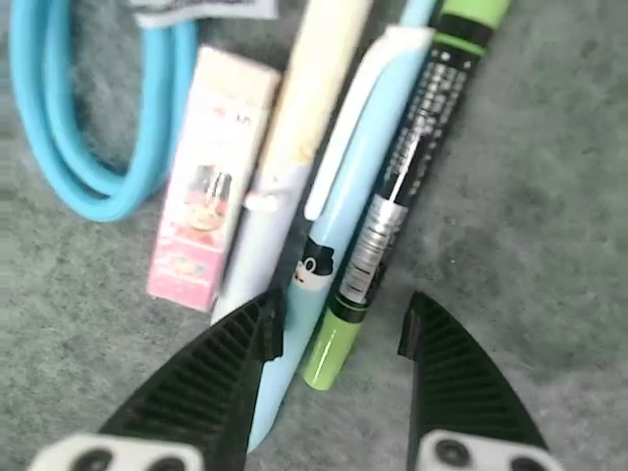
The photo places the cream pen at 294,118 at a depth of ninety-seven millimetres.
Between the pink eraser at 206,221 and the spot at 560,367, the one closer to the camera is the pink eraser at 206,221.
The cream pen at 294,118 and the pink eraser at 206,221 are thirty-one millimetres apart.
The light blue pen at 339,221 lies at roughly one hundred eleven millimetres from the camera.
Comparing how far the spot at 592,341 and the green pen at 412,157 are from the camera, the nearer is the green pen at 412,157.
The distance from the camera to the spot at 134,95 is one hundred five millimetres.
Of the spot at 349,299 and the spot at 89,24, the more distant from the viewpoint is the spot at 349,299.
